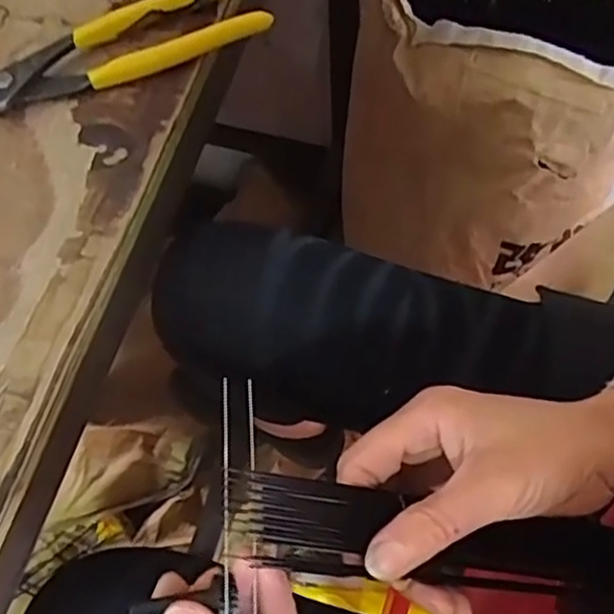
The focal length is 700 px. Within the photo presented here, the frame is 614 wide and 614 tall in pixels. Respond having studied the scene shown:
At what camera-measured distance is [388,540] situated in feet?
0.87

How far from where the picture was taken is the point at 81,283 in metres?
0.36

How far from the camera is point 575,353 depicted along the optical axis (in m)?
0.43

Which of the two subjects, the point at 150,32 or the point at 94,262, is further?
the point at 150,32

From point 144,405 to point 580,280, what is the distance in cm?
70.9

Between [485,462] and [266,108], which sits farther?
[266,108]

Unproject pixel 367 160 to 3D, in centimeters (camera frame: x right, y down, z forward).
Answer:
(7.2, -17.4, 84.5)

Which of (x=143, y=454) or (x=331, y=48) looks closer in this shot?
(x=331, y=48)

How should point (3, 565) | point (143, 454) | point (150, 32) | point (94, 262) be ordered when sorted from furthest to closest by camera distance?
1. point (143, 454)
2. point (150, 32)
3. point (94, 262)
4. point (3, 565)

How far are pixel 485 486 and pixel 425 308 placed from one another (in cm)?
17.2

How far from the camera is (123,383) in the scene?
88.9cm

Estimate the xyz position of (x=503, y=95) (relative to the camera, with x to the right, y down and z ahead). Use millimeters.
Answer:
(164, -175, 589)

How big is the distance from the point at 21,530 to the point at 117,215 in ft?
0.55

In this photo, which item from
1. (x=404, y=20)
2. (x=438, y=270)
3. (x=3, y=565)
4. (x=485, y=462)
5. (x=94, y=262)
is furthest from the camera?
(x=438, y=270)

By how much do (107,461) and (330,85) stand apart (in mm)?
582

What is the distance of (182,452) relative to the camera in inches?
39.50

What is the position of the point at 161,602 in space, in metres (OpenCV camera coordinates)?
(-0.052, 0.105, 0.241)

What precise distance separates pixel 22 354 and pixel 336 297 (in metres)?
0.17

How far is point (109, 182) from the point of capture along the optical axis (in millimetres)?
381

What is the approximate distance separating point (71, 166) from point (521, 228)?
43.6cm

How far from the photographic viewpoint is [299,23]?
841 mm

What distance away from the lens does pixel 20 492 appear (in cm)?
32.3

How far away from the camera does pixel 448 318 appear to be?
0.43m
